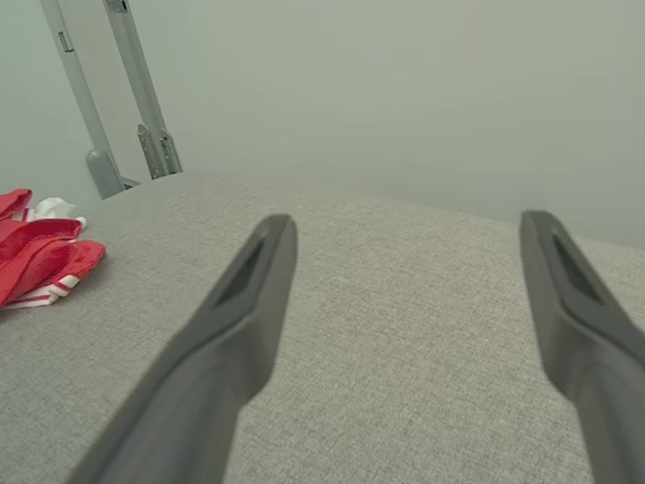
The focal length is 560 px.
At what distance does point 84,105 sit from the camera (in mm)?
1052

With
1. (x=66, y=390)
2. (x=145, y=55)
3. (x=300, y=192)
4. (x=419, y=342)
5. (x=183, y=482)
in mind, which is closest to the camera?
(x=183, y=482)

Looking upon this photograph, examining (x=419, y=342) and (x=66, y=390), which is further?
(x=66, y=390)

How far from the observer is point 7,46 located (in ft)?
3.032

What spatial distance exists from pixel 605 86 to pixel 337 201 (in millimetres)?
336

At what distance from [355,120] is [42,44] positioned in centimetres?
55.1

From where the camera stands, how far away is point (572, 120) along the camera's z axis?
626 millimetres

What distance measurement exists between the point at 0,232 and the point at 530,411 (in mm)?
423

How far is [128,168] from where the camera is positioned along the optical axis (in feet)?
4.301

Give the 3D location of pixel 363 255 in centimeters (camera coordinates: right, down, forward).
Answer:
(3.1, 1.0, 42.0)

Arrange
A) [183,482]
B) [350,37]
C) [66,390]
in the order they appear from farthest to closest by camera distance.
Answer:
[350,37], [66,390], [183,482]

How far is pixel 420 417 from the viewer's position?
0.936ft

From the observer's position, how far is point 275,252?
99mm

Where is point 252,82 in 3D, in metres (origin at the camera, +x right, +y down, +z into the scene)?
(-0.116, -0.266, 0.945)

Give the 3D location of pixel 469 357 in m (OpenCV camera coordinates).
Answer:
(0.082, 0.064, 0.312)

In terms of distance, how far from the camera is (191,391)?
75 millimetres

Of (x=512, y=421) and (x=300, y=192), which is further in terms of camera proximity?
(x=300, y=192)

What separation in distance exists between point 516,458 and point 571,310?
200 mm

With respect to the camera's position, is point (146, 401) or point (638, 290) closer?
point (146, 401)

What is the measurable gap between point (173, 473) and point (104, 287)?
40.8 centimetres

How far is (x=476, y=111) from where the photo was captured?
702mm

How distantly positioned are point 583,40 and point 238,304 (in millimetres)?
615

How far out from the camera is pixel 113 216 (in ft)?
1.884
